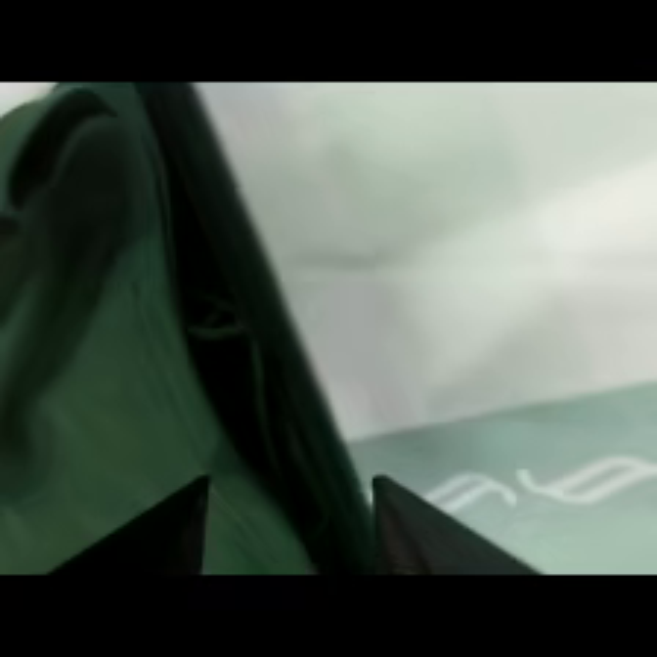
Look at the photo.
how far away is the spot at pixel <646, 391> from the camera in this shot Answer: 14.6cm
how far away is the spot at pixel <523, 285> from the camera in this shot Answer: 15.4cm
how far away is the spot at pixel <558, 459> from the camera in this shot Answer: 16.4cm
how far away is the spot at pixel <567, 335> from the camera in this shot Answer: 15.2cm
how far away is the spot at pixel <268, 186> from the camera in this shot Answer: 18.8cm
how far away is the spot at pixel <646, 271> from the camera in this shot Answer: 13.8cm
